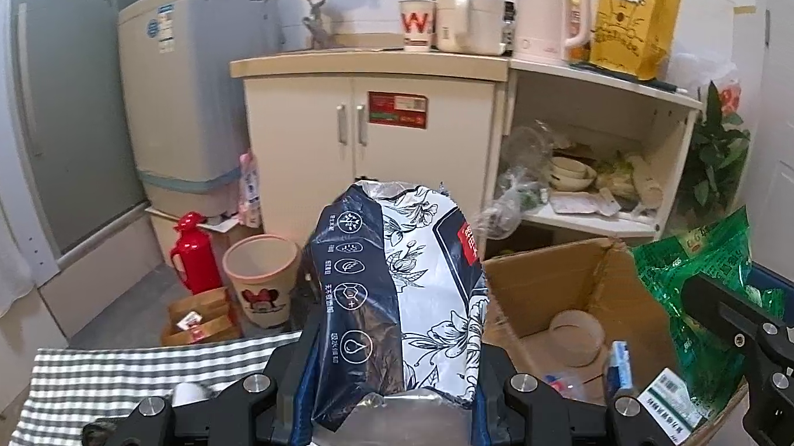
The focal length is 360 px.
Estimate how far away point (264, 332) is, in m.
1.052
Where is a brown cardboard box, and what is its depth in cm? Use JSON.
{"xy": [591, 276], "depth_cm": 43.4}
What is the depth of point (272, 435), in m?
0.064
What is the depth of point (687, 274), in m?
0.113
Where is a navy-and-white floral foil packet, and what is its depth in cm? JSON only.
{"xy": [394, 249], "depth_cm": 12.4}
